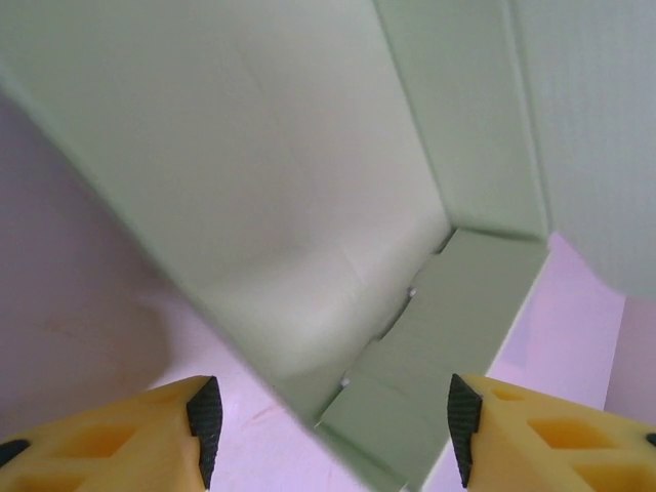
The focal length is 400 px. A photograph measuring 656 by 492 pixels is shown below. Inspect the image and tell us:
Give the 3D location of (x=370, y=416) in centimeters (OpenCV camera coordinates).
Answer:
(1.4, 5.5, 13.0)

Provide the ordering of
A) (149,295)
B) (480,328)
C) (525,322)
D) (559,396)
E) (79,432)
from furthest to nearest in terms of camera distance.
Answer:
(559,396)
(525,322)
(480,328)
(149,295)
(79,432)

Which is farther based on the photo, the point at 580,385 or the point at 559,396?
the point at 580,385

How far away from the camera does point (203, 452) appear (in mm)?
83

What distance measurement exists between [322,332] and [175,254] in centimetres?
5.7

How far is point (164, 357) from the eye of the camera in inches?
3.85

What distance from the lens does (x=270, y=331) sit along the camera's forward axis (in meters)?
0.12

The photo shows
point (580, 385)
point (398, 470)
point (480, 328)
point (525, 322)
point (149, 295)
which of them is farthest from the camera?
point (580, 385)

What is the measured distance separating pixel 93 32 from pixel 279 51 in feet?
0.14

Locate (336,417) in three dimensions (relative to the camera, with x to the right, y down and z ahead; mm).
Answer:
(3, 58, 134)

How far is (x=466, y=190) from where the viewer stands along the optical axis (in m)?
0.16

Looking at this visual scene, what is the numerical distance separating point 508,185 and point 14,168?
0.463 feet

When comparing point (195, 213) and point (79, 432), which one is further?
point (195, 213)

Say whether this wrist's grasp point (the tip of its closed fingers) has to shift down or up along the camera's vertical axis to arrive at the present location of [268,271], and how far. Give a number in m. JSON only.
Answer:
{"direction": "up", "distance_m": 0.028}

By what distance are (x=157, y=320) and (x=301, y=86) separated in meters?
0.07

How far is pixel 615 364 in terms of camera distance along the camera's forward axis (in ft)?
1.62

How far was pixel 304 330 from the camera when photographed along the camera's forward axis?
0.13 meters

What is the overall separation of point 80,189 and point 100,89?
0.02m

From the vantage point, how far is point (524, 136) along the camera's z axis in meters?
0.13

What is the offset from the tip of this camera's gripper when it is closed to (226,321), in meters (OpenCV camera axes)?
(-0.029, -0.015, 0.014)

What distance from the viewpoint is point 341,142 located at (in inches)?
4.95

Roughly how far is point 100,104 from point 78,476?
0.07 m

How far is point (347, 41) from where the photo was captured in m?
0.12

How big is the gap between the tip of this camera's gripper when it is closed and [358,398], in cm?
4.7

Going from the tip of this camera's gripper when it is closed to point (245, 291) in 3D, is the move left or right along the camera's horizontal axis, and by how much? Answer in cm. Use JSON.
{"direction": "left", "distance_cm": 2.4}

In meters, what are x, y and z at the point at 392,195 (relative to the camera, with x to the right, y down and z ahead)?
(0.023, -0.018, 0.146)
